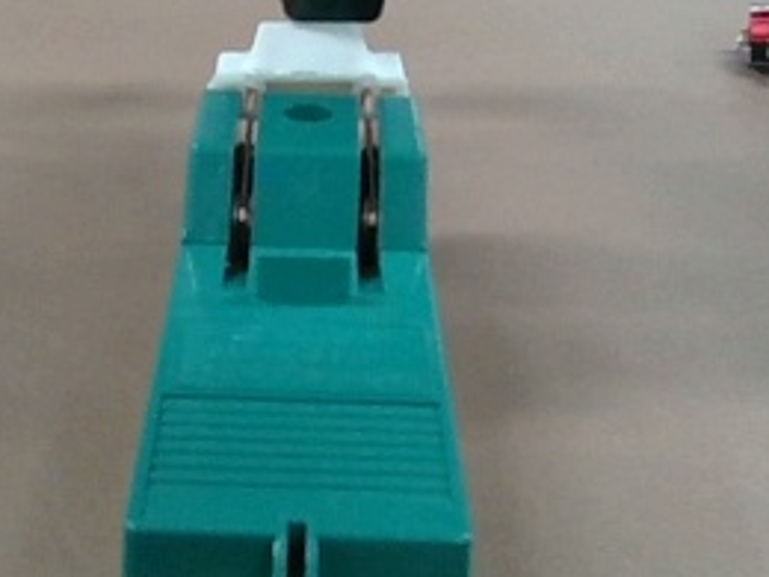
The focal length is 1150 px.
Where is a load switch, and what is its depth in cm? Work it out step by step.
Location: (297, 400)
Edges: (159, 358), (449, 364)
Span in pixels = sqrt((449 - 159)**2 + (364 - 358)**2) = 290 px
Actual span ~ 4.2 cm
Depth = focal length * actual span / span in pixels = 1150 * 4.2 / 290 = 16.7 cm
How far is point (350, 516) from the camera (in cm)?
14.0
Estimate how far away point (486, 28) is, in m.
0.407
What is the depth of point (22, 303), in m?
0.235
